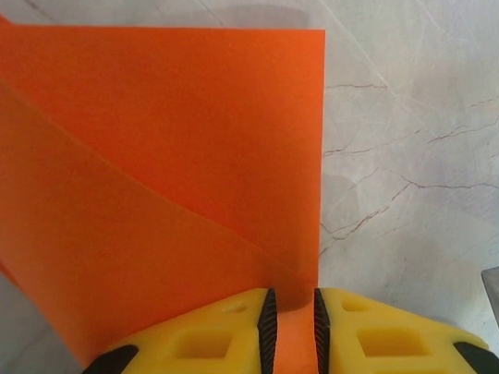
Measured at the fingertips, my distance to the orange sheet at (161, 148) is 5.2 centimetres.
